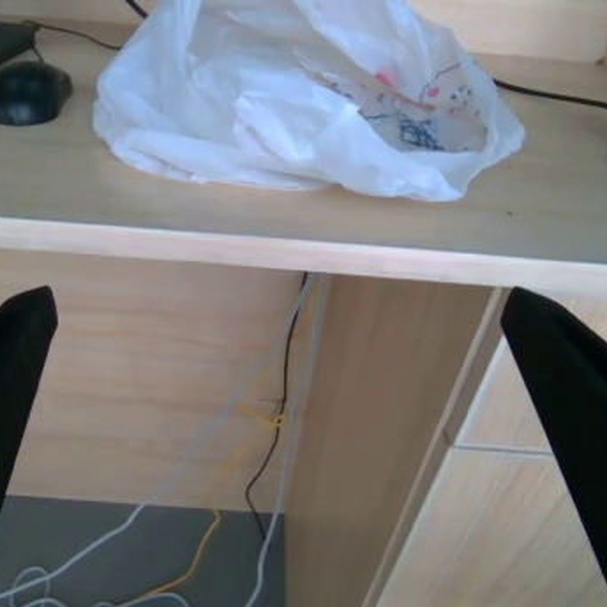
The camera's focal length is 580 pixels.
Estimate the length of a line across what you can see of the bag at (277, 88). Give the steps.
True size ≈ 27.4 cm
Edge pixels: (100, 74), (507, 108)
Size in the image = √((507 − 100)² + (108 − 74)²) = 408 px
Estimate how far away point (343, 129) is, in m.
0.279
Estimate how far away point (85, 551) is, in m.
1.095
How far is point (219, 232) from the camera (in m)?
0.296
